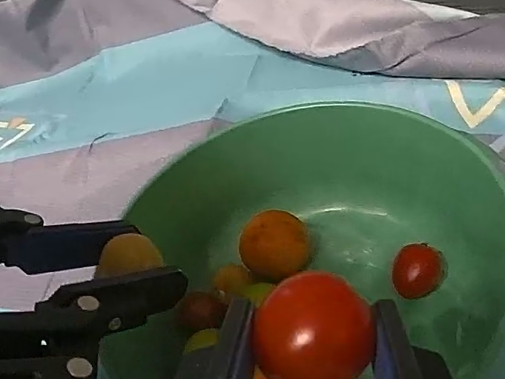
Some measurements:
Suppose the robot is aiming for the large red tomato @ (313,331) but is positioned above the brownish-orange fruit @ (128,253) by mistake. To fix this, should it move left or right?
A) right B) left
A) right

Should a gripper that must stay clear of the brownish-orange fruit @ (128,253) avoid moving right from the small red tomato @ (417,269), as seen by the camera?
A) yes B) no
B) no

